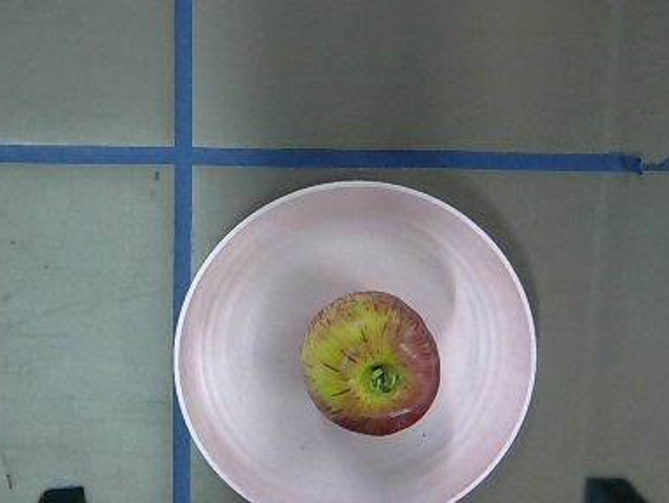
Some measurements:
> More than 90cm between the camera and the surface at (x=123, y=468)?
no
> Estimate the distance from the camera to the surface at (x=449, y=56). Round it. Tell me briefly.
Close to 45cm.
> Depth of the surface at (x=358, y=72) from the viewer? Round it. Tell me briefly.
45cm or so.
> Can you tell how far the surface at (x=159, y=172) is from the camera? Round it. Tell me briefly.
Somewhere near 45cm.
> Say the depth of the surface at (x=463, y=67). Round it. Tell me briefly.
45cm or so.
